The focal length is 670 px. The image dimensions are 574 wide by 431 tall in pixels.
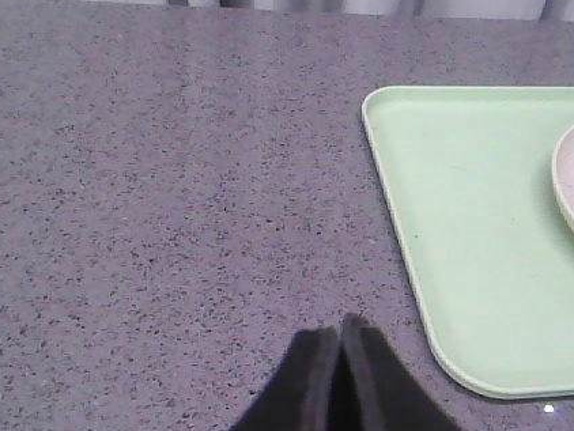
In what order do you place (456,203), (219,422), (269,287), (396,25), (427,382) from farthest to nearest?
1. (396,25)
2. (456,203)
3. (269,287)
4. (427,382)
5. (219,422)

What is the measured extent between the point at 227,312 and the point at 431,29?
0.37 metres

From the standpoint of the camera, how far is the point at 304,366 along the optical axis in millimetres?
105

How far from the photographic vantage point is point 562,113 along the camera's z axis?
507 millimetres

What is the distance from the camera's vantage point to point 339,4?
0.63 meters

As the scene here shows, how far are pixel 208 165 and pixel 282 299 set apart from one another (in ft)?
0.40

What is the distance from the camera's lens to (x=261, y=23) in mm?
586

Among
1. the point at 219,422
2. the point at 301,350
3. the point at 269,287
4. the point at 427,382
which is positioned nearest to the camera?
the point at 301,350

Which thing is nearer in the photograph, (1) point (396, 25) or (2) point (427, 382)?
(2) point (427, 382)

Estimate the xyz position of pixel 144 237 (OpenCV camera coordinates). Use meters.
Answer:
(-0.081, 0.012, 0.389)

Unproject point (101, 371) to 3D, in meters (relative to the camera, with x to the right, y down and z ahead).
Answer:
(-0.087, 0.074, 0.324)

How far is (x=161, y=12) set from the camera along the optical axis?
0.59 m

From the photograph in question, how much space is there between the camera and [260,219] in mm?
406

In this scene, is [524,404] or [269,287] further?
[269,287]

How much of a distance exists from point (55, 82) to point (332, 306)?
278 millimetres

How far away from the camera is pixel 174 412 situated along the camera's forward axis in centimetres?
30.9

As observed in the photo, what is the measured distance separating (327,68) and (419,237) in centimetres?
20.0

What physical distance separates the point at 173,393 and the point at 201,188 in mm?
147

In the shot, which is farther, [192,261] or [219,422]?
[192,261]

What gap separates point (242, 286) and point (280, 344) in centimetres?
4.4

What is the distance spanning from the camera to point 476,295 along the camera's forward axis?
14.49 inches

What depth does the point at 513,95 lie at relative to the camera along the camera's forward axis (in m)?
0.51

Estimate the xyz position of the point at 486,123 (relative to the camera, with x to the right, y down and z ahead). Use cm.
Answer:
(15.0, -6.9, 49.2)
